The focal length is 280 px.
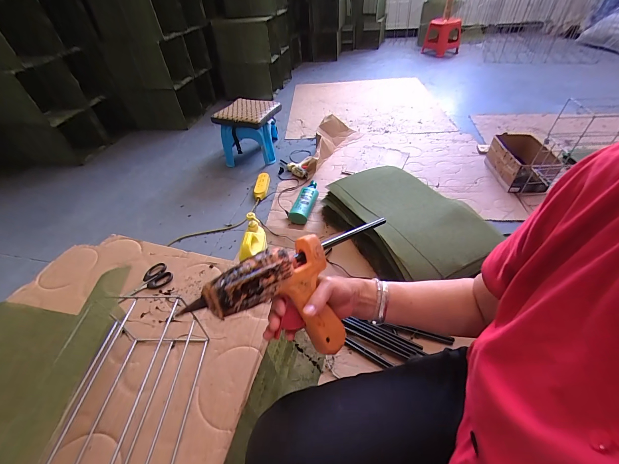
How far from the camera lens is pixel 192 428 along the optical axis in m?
0.408

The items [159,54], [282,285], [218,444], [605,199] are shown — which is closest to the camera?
[605,199]

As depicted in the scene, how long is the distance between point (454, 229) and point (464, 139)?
1.008 m

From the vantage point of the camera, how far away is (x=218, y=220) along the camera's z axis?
1.278m

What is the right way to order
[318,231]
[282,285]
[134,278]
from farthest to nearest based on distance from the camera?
[318,231] → [134,278] → [282,285]

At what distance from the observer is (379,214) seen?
1000mm

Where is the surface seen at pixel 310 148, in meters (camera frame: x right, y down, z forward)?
(0.004, -0.499, 1.681)

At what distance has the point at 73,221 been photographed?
131.8 cm

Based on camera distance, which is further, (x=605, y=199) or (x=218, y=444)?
(x=218, y=444)

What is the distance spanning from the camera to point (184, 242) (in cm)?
117.4

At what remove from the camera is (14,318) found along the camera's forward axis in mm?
558

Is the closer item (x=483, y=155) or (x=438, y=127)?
(x=483, y=155)

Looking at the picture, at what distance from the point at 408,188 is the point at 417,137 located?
731 millimetres

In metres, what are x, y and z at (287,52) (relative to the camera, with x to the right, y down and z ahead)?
(-0.190, -1.538, 2.408)

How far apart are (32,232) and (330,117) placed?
1547mm

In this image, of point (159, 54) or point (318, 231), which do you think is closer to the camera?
point (318, 231)

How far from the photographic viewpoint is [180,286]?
58.9cm

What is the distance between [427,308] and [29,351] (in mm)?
692

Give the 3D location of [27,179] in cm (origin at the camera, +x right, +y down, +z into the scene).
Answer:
(-161.4, -30.1, 160.6)

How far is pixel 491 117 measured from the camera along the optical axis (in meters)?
1.792

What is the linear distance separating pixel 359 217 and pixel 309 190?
1.115 feet

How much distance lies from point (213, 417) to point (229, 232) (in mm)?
848

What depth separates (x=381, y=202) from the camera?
104.7cm
